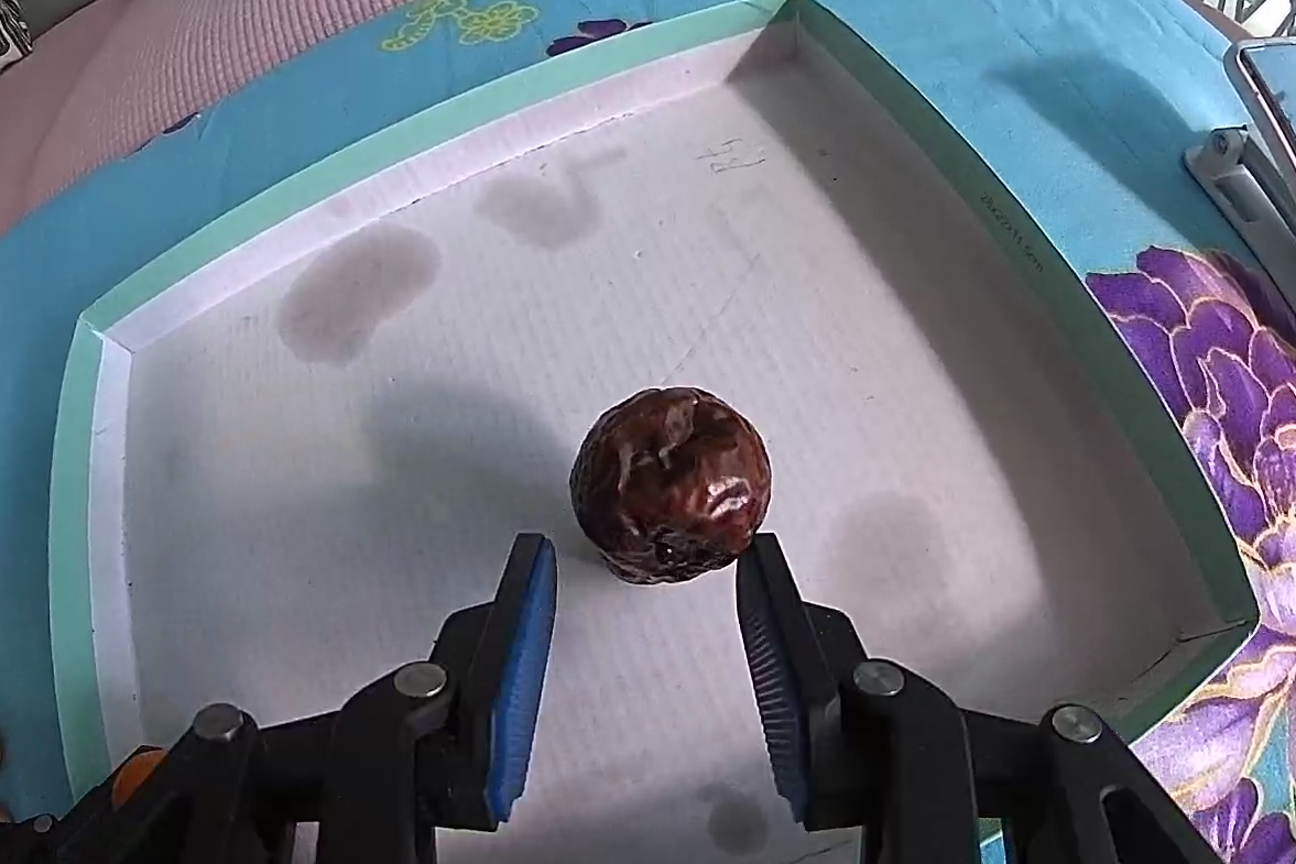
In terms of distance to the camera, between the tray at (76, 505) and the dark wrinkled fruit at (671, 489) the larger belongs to the tray.
